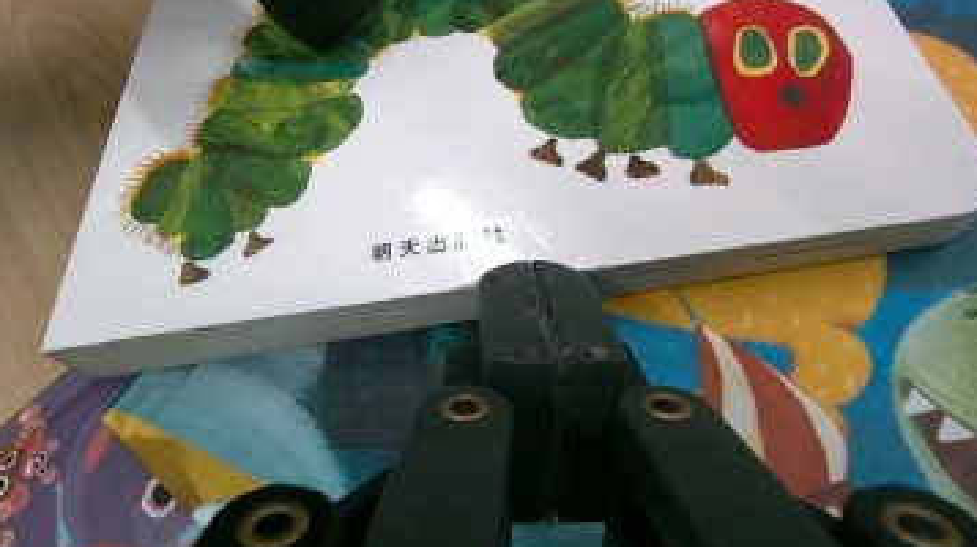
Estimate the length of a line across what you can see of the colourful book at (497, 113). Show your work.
Physical size ≈ 16.0 cm
Edges: (100, 176), (914, 49)
Apparent size = √((914 − 100)² + (176 − 49)²) = 824 px
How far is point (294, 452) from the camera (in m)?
0.113
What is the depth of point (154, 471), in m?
0.117
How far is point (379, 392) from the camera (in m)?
0.115
